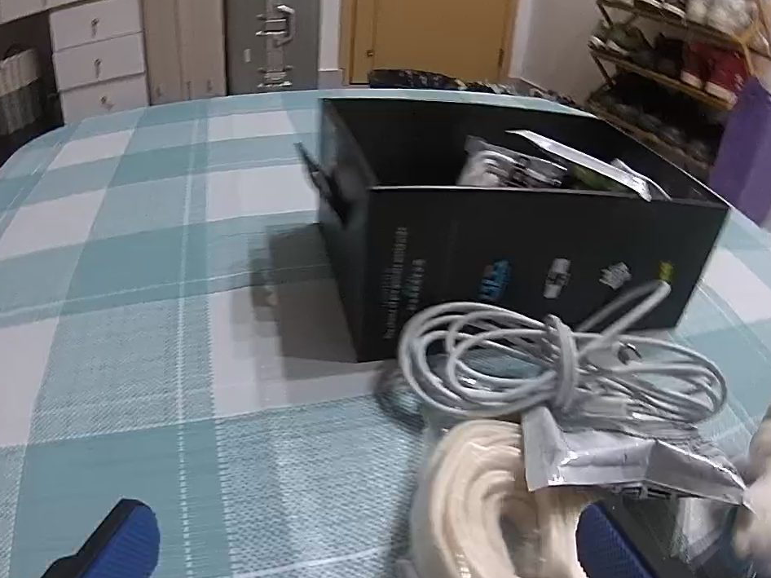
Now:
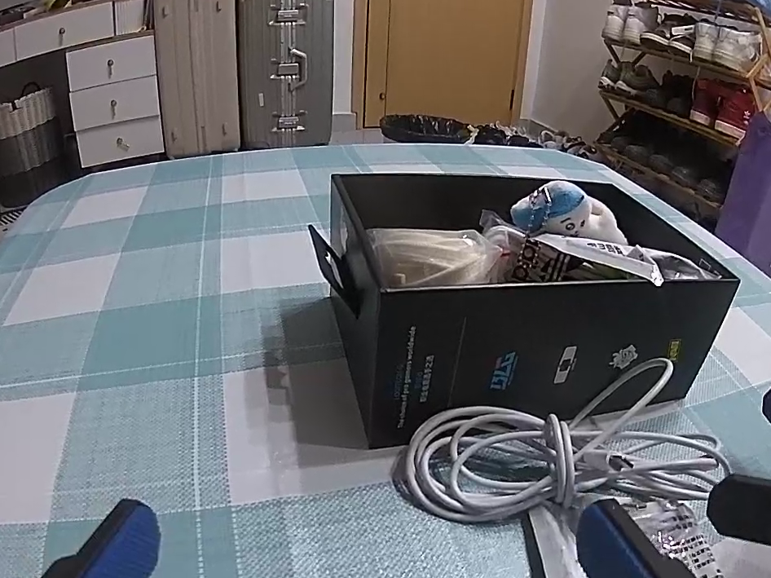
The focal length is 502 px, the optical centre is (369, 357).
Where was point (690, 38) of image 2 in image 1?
[683, 2]
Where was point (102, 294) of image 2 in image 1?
[87, 227]
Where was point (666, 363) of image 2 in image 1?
[658, 284]
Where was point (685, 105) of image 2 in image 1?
[677, 67]
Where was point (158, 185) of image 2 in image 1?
[145, 127]
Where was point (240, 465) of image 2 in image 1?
[226, 378]
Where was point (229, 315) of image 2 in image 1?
[216, 241]
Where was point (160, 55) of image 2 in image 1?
[146, 12]
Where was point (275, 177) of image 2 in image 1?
[263, 117]
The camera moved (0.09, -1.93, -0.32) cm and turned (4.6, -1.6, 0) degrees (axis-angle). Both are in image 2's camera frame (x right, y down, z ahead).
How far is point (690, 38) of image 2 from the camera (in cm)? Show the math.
Same point in image 1: (683, 2)
Lens distortion: too large to triangulate
Depth: about 106.5 cm
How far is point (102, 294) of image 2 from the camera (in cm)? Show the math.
Same point in image 1: (87, 227)
Lens distortion: too large to triangulate
Depth: about 28.5 cm
